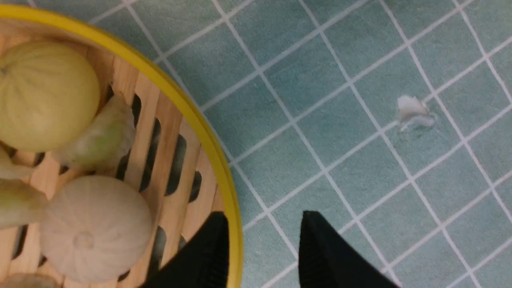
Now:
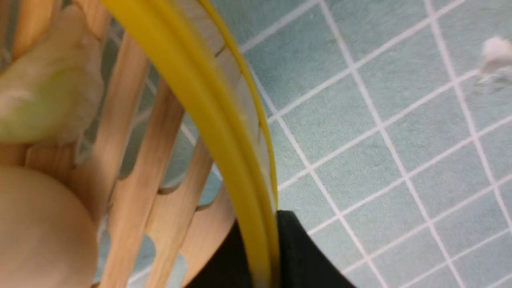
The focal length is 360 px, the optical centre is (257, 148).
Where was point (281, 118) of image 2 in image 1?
[237, 164]
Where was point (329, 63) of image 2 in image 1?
[273, 118]
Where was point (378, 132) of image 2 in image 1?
[323, 176]
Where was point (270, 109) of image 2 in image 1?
[228, 157]
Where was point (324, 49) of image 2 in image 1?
[267, 107]
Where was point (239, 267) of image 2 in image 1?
on the gripper
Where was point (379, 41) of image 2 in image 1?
[311, 101]
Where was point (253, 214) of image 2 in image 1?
moved
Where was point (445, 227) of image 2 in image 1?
[406, 272]
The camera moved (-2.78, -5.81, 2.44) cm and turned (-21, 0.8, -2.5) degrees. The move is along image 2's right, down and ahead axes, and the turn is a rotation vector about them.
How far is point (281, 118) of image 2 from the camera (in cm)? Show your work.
Match in image 1: (237, 164)
Lens distortion: small
Without the rotation = (237, 164) rotated by (21, -0.8, 2.5) degrees = (233, 27)
Parallax in y = 27 − 118 = -91 px
Pixels from centre = 27 − 148 = -121 px
Depth = (focal length × move down − pixels from centre × move ahead) ÷ parallax = (360 × (-5.81) − (-121) × 2.44) ÷ (-91) = (-2091.6 − (-295.24)) ÷ (-91) = -1796.36 ÷ (-91) = 19.7 cm
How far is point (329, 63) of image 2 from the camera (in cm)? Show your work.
Match in image 1: (273, 118)
Lens distortion: small
Without the rotation = (273, 118) rotated by (21, -0.8, 2.5) degrees = (274, -25)
Parallax in y = -25 − 63 = -88 px
Pixels from centre = -25 − 148 = -173 px
Depth = (focal length × move down − pixels from centre × move ahead) ÷ parallax = (360 × (-5.81) − (-173) × 2.44) ÷ (-88) = (-2091.6 − (-422.12)) ÷ (-88) = -1669.48 ÷ (-88) = 19.0 cm
